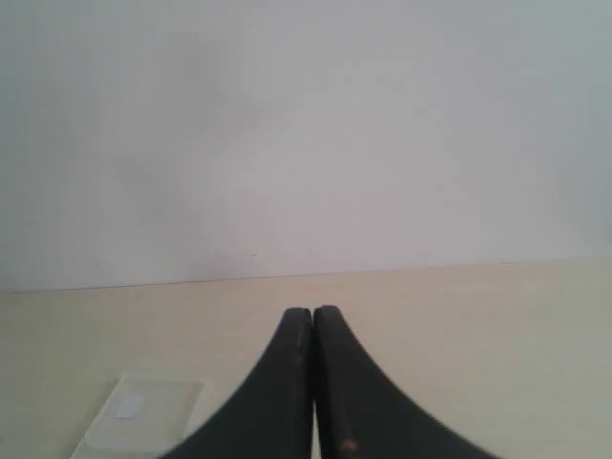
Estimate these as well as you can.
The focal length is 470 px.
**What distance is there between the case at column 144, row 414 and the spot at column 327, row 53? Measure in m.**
0.475 m

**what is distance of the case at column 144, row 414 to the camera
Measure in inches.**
21.0 in

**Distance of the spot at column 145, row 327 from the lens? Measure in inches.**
26.4 in

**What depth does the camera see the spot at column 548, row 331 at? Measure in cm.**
58.6 cm

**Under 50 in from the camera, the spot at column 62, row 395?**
yep

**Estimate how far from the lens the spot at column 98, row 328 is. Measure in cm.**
67.9 cm

